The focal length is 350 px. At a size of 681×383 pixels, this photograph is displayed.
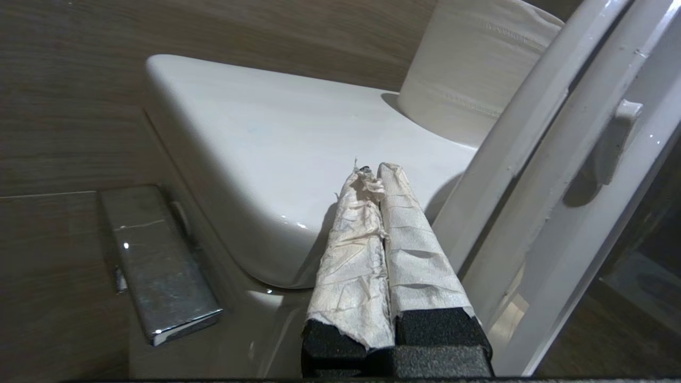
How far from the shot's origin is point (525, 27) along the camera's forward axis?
227 mm

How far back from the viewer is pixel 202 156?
0.149 m

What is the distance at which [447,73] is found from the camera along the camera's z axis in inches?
10.23
